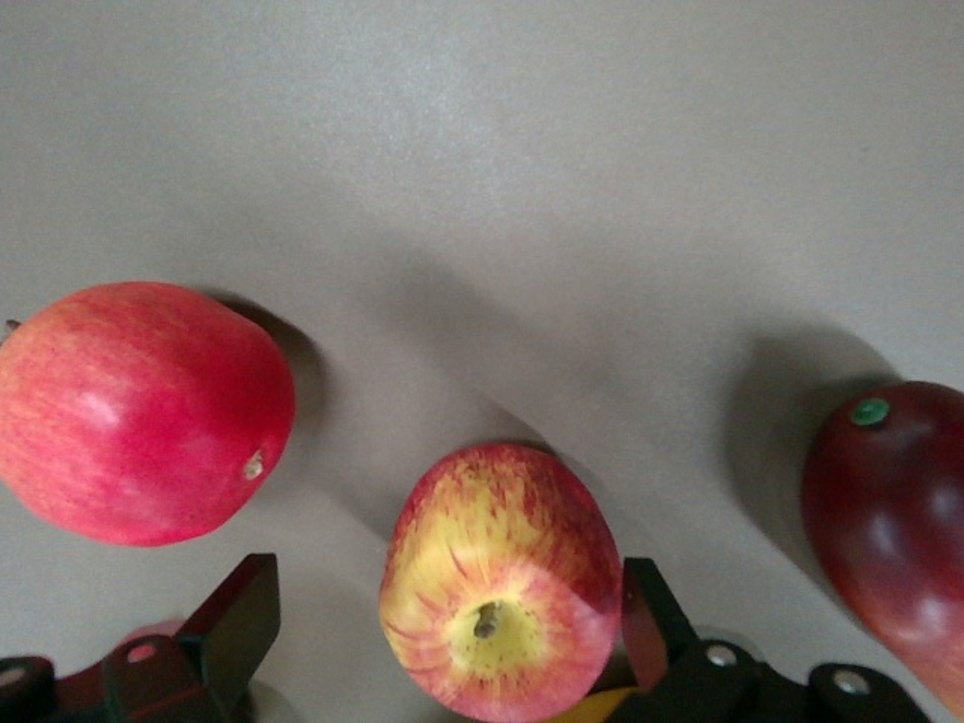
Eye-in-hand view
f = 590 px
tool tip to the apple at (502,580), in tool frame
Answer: Right 14 mm, up 11 mm, back 18 mm
